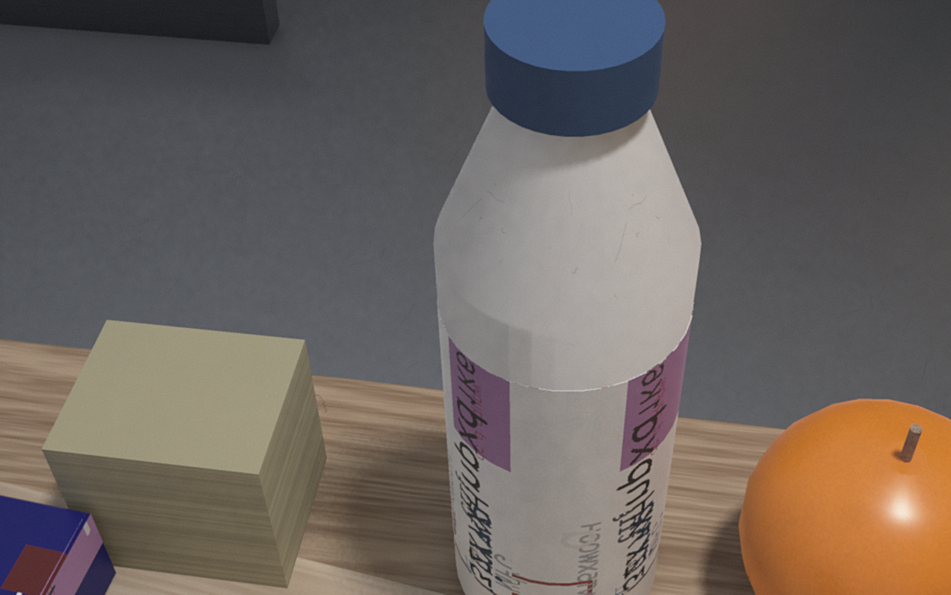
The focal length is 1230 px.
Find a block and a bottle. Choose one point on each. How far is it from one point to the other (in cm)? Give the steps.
Block: at (192, 451), depth ≈ 28.4 cm
Bottle: at (565, 306), depth ≈ 21.9 cm
Gap across the image ≈ 8.8 cm
Depth gap = 28.4 - 21.9 = 6.5 cm
Straight-line distance = sqrt(gap across the image^2 + depth gap^2) = sqrt(8.8^2 + 6.5^2) = 10.9 cm
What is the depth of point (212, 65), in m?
1.851
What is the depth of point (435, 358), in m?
1.426
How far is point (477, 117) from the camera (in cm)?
174.5
